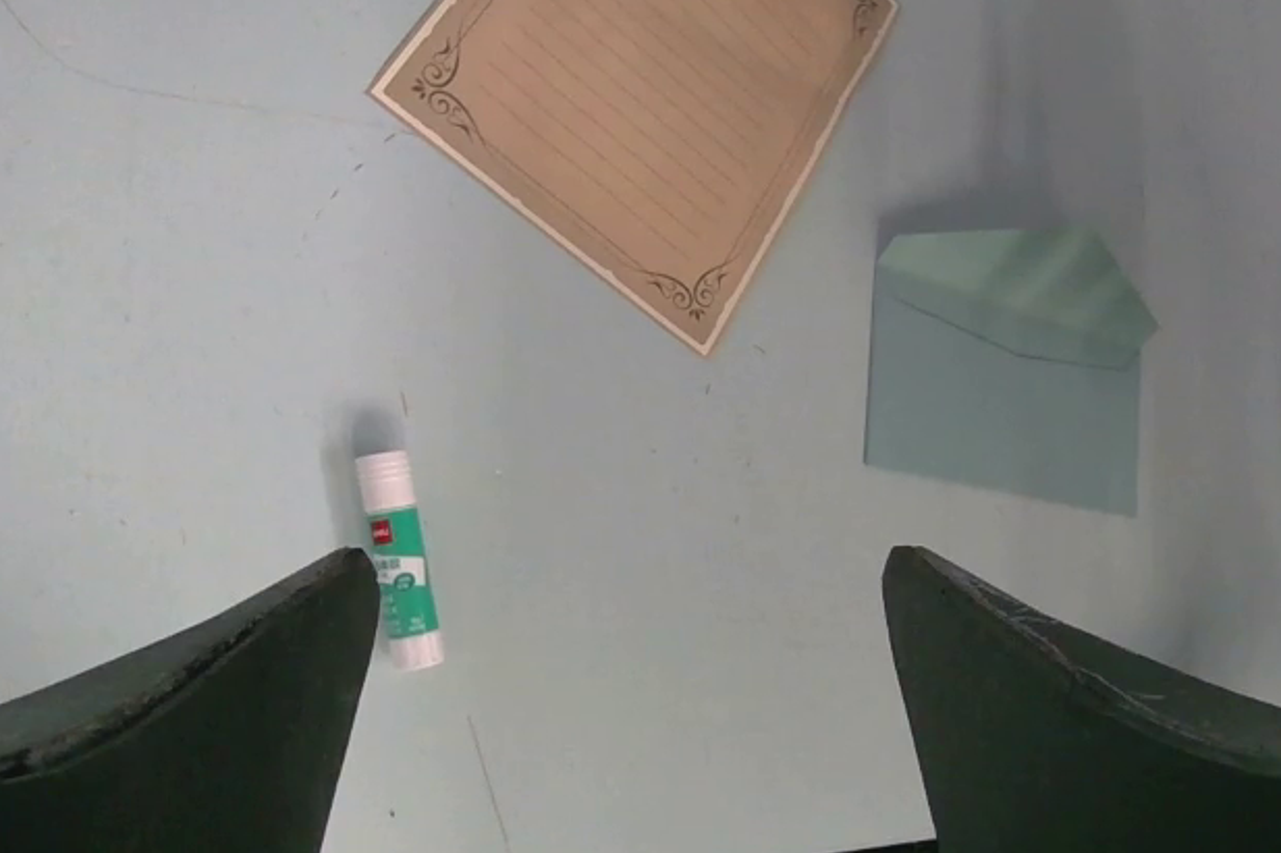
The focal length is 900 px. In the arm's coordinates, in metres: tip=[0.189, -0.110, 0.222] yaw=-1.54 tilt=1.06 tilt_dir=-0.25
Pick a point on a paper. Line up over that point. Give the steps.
Paper: pixel (632, 90)
Spot straight below the gripper: (380, 574)
Gap right in the image: about 0.108 m
Gap up in the image: about 0.225 m
Image right, in the arm's axes = (cos(yaw), sin(yaw)) = (cos(-1.54), sin(-1.54)) = (0.031, -1.000)
Image up, in the arm's axes = (-sin(yaw), cos(yaw)) = (1.000, 0.031)
Move = gap right * image right + gap up * image up = 0.108 * (0.031, -1.000) + 0.225 * (1.000, 0.031) = (0.228, -0.101) m
New position = tip + move = (0.189, -0.110) + (0.228, -0.101) = (0.417, -0.211) m
Distance to move = sqrt(0.228^2 + (-0.101)^2) = 0.249 m
Lined up to begin with (within 0.02 m)? 0.249 >= 0.02, so no
